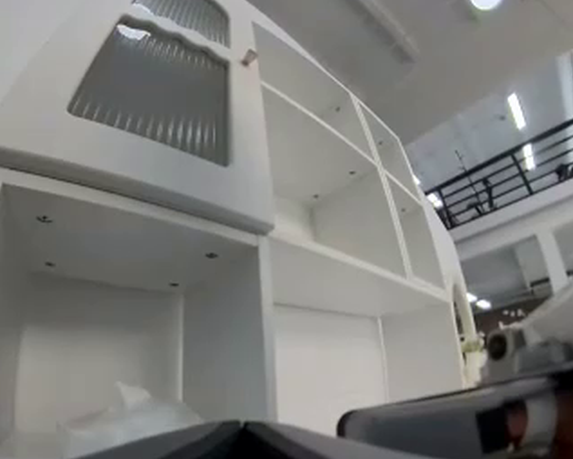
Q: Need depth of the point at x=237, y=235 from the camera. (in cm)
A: 29.5
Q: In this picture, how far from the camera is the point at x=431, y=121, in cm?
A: 527.2
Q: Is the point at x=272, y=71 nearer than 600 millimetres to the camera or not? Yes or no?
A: no
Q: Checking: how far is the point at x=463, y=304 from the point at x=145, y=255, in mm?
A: 2069
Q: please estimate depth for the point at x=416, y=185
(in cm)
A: 95.3
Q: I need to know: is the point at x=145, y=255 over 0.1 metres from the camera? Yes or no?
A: yes
